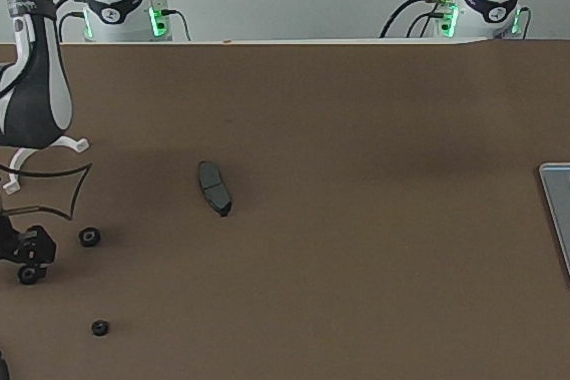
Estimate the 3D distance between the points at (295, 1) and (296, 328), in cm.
129.1
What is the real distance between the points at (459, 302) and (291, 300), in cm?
25.4
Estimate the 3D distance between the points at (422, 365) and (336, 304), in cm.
15.0
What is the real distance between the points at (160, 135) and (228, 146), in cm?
12.6
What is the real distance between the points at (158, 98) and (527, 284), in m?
0.72
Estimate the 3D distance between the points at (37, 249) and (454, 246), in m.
0.62
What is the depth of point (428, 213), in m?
1.02
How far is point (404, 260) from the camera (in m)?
0.97
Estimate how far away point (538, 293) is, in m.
0.94
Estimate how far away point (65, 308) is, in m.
0.91
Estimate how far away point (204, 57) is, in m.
1.22
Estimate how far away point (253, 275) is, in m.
0.95
